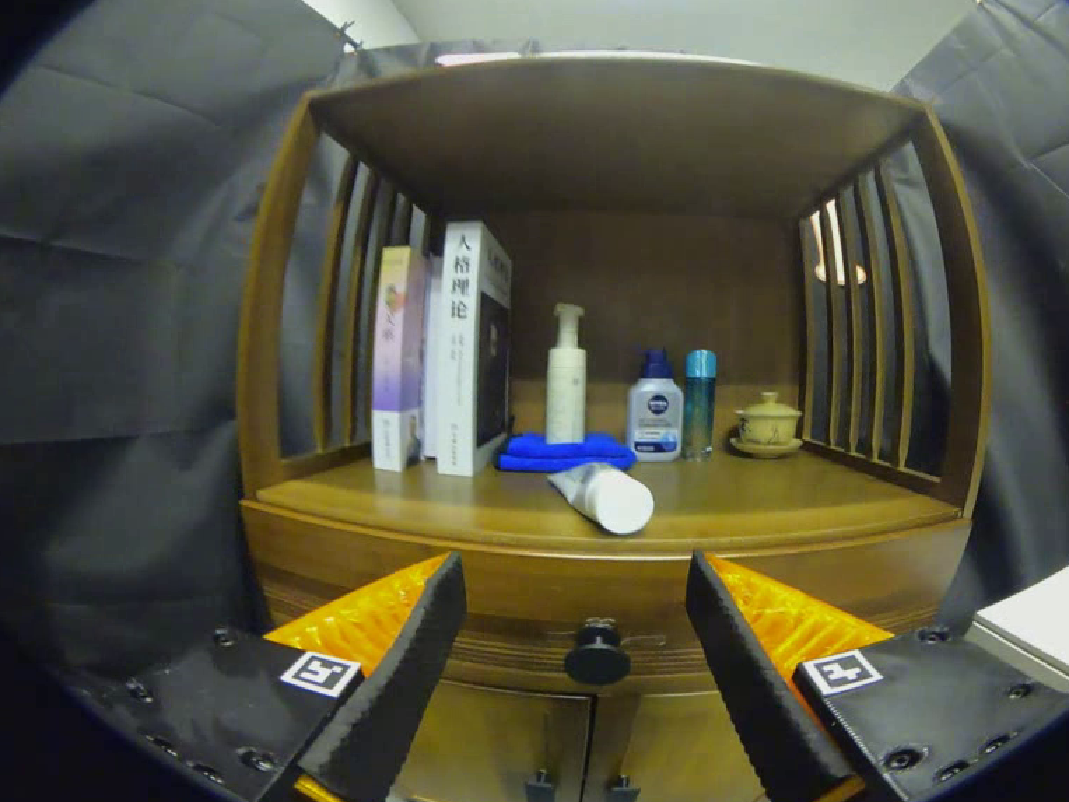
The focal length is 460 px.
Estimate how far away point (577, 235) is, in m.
0.613
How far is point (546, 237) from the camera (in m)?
0.615
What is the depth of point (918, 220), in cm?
87.7
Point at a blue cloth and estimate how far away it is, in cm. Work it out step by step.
Pixel: (533, 456)
Edges: (500, 454), (630, 451)
Apparent size = sqrt((630 - 500)^2 + (454 - 451)^2) = 130 px
Real size: about 12.6 cm
Depth = focal length * real size / apparent size = 460 * 12.6 / 130 = 44.6 cm
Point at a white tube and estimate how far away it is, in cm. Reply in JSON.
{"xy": [607, 496], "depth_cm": 25.8}
